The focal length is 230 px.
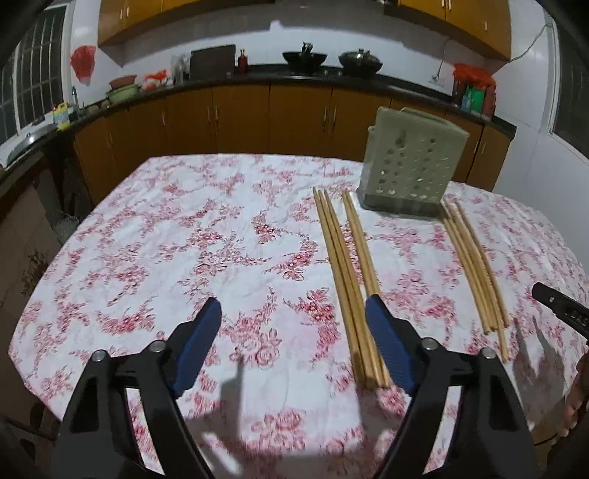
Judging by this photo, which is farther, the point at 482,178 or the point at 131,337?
the point at 482,178

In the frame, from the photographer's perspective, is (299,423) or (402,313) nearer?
(299,423)

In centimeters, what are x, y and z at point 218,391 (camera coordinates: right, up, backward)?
(-5.5, -11.1, -13.2)

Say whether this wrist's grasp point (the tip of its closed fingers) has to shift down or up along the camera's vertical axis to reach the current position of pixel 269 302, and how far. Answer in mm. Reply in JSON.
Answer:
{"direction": "down", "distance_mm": 21}

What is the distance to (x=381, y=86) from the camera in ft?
3.611

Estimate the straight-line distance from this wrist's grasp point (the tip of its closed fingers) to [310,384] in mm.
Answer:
73

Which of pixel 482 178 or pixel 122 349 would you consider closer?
pixel 122 349

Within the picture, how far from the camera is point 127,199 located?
1.016 ft

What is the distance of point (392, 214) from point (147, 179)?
436 mm

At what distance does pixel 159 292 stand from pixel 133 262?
64 mm

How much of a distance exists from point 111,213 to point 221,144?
1.327m

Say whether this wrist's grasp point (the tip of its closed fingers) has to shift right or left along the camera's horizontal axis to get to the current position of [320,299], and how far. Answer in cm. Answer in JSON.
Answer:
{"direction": "right", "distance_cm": 2.5}

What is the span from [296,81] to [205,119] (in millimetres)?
655

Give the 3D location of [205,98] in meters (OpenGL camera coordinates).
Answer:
(-0.580, 0.927, -1.203)

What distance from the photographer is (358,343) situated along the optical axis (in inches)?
6.58

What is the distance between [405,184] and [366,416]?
277mm

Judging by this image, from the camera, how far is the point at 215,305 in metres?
0.110

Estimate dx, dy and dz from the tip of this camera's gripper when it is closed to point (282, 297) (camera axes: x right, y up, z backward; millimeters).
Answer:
(-10, -18, -69)

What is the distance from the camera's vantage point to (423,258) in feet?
0.795

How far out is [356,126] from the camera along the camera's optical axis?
4.249 ft

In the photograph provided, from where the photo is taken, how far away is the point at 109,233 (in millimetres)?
246

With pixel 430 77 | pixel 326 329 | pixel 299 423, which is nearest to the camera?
pixel 299 423

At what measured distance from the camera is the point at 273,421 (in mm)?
119

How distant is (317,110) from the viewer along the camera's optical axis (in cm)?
124.7

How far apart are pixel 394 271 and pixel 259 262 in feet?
0.470

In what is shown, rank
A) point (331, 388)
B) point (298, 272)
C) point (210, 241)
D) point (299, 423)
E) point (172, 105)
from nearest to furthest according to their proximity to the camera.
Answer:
point (299, 423)
point (331, 388)
point (298, 272)
point (210, 241)
point (172, 105)

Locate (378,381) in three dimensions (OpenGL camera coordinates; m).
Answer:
(0.065, -0.109, -0.141)
